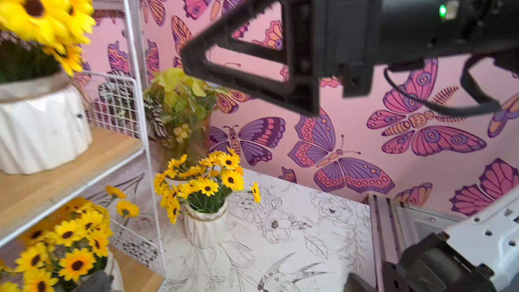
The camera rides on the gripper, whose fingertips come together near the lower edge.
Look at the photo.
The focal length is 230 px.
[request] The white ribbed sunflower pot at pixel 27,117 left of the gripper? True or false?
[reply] True.
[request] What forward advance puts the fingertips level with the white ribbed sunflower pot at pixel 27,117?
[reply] 13.3 centimeters.
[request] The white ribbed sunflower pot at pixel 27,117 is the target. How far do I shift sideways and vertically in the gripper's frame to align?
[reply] Left by 17.3 centimeters and up by 2.2 centimeters.
